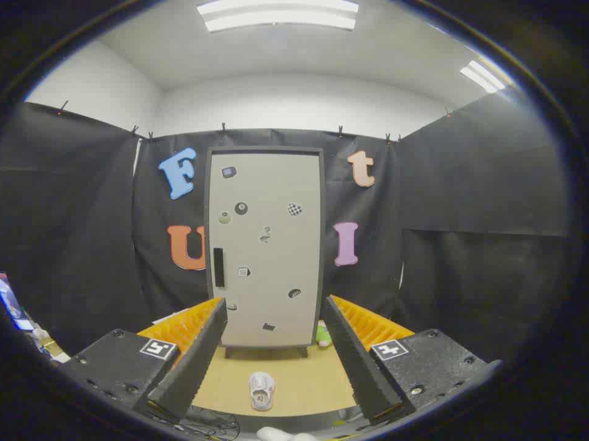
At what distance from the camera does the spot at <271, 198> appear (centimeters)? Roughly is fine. 60 cm.
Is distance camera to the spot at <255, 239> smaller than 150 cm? Yes.
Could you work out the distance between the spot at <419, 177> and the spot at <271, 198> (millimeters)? 974 mm.
